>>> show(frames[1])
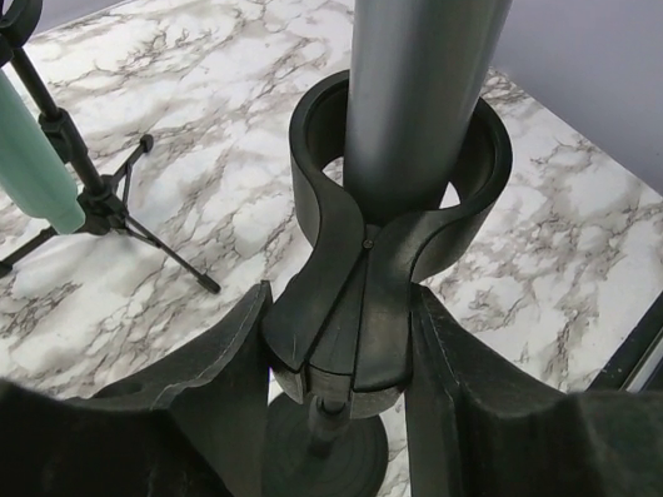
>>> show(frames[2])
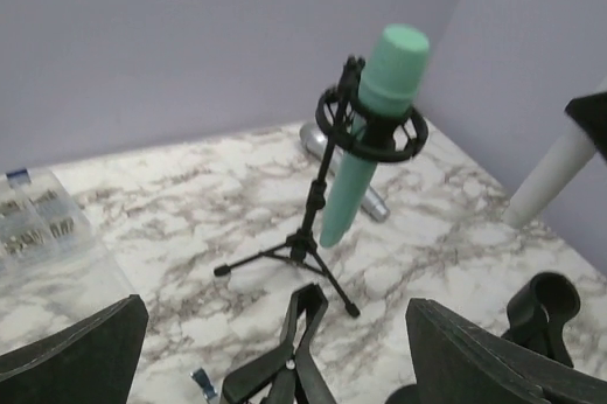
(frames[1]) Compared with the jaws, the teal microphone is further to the left in the image.
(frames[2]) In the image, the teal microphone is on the right.
